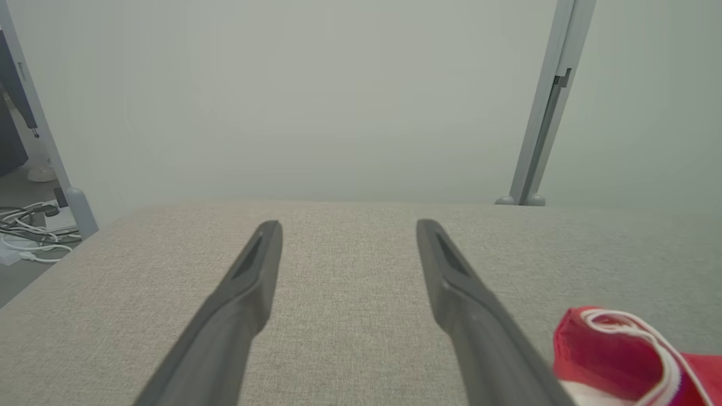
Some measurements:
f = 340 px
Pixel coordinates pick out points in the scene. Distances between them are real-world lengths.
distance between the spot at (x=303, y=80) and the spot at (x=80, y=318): 50.1 centimetres.
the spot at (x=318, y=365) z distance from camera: 21.7 centimetres.
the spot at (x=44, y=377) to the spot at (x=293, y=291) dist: 17.2 centimetres.
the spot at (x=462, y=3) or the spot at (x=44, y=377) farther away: The spot at (x=462, y=3).
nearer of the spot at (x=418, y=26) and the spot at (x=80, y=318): The spot at (x=80, y=318).
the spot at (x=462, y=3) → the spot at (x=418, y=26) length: 8.1 centimetres.
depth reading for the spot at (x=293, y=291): 27.7 centimetres.
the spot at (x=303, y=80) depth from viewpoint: 62.6 centimetres.
